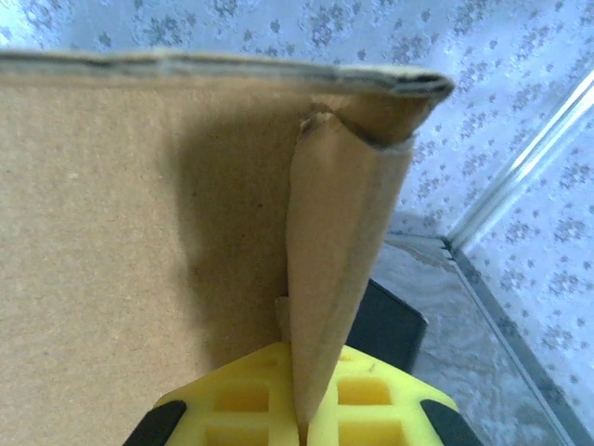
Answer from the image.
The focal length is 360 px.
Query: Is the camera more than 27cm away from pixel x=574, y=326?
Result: Yes
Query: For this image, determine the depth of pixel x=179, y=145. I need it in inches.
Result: Pixel x=179, y=145 sits about 3in away.
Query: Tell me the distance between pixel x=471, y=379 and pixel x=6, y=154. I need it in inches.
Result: Roughly 22in in a straight line.
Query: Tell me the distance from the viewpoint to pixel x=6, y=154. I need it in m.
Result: Around 0.07m.
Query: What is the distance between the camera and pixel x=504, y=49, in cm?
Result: The camera is 50cm from pixel x=504, y=49.
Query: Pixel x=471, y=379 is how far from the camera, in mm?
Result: I'd estimate 493mm.
